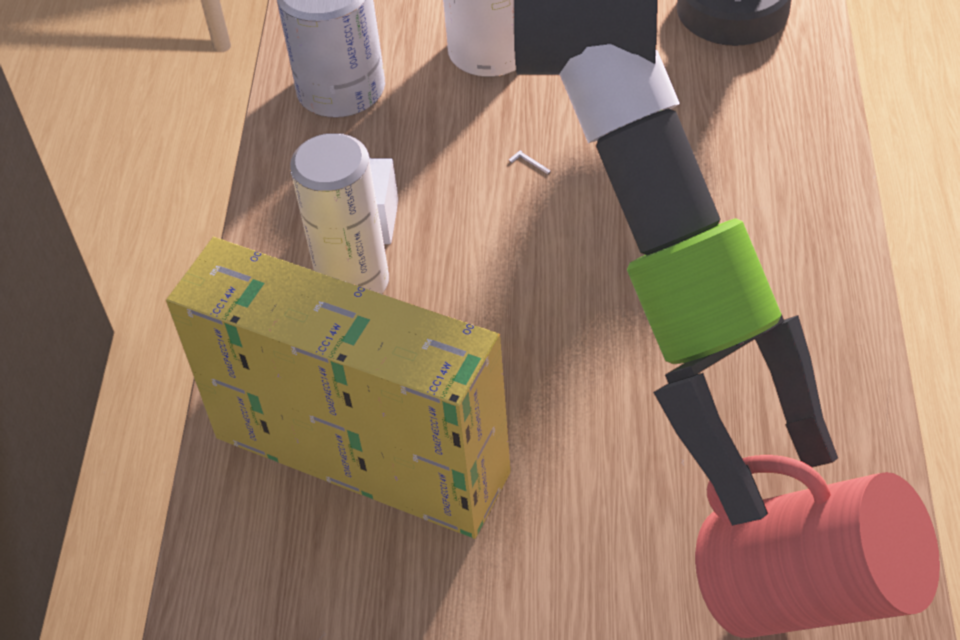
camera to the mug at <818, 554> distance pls 0.792 m
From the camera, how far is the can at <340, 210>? 0.974 m
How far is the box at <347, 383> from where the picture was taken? 0.855 m
